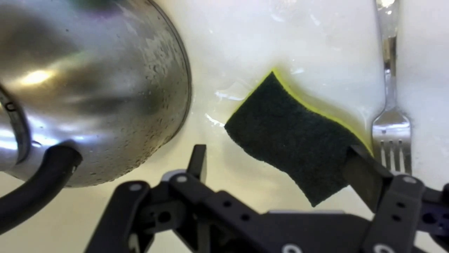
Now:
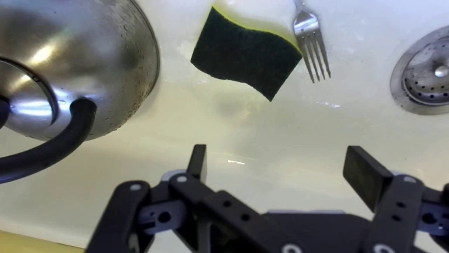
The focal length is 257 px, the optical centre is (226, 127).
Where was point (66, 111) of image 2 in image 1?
[40, 155]
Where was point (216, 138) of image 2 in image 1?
hidden
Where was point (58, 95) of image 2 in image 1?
[33, 134]
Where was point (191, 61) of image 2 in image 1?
[225, 126]
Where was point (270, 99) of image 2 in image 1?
[313, 204]
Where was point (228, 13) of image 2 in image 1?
[290, 84]
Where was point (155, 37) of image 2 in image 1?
[191, 85]
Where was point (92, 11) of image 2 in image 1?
[118, 40]
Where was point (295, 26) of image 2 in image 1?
[375, 126]
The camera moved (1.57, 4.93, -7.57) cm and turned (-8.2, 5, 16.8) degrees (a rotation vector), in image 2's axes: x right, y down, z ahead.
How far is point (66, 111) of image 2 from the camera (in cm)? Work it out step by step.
Same point in image 1: (40, 155)
Lens distortion: small
Corrected for the turn = (40, 155) rotated by (8.2, -5, -16.8) degrees = (20, 178)
Disparity in y = 178 - 111 = 67 px
Pixels from centre = 178 - 127 = 51 px
Depth = (focal length × move down - pixels from centre × move ahead) / disparity = (257 × 4.93 - 51 × (-7.57)) / 67 = (1267.01 - (-386.07)) / 67 = 1653.08 / 67 = 24.7 cm
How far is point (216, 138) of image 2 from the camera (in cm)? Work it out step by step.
Same point in image 1: hidden, so can't triangulate
Estimated depth ≈ 40.0 cm
